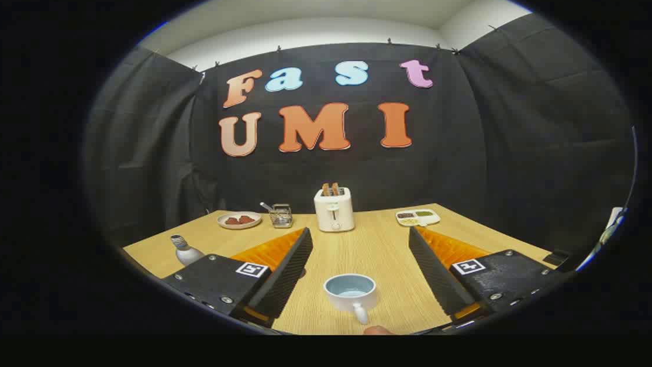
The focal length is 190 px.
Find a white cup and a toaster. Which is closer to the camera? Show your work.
White cup: at (352, 287), depth ≈ 27.0 cm
Toaster: at (334, 209), depth ≈ 58.4 cm
Depths: 27.0 < 58.4
Answer: white cup
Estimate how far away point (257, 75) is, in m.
0.849
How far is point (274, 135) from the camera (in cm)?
84.7
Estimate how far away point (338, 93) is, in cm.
86.4
